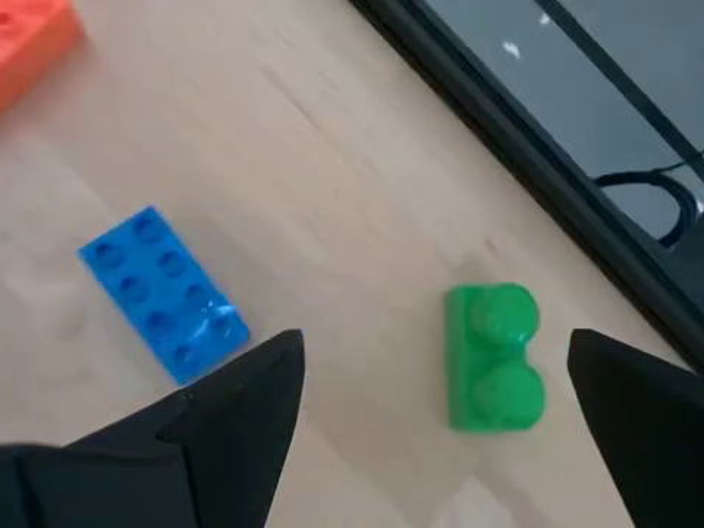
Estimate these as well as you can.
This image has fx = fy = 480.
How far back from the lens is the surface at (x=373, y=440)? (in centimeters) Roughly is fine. 20
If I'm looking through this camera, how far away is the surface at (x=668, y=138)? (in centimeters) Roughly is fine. 133
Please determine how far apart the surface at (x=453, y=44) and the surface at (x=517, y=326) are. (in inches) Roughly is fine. 6
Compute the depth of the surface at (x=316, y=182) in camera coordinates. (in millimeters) 223
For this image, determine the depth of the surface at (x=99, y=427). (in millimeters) 185
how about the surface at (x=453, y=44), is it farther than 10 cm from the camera Yes.
